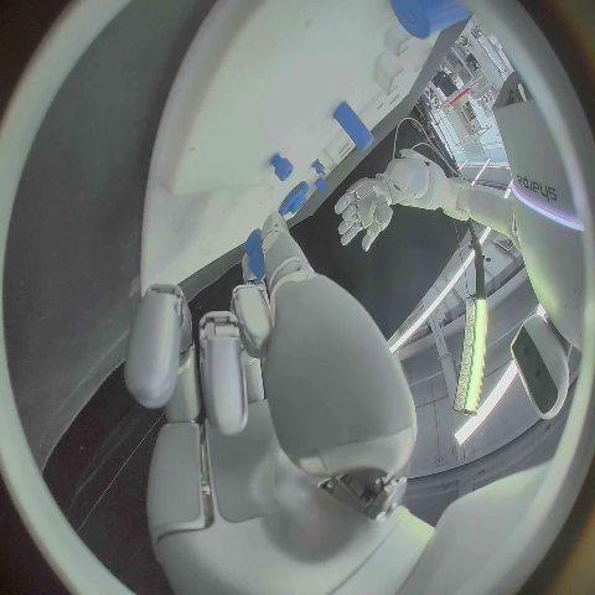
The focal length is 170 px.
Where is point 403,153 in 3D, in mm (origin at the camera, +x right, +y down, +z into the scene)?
(239, -248, 258)

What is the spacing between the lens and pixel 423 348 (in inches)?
91.14

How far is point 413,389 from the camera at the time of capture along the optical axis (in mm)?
2211

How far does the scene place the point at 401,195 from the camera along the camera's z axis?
0.283 metres

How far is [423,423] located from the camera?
72.83 inches

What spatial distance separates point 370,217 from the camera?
34.0 cm

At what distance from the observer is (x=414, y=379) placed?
88.43 inches

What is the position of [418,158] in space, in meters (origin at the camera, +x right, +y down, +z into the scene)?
(0.265, -0.234, 0.242)

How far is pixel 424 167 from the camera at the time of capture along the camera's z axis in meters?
0.238

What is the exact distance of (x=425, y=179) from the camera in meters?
0.244

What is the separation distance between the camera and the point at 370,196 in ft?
1.064
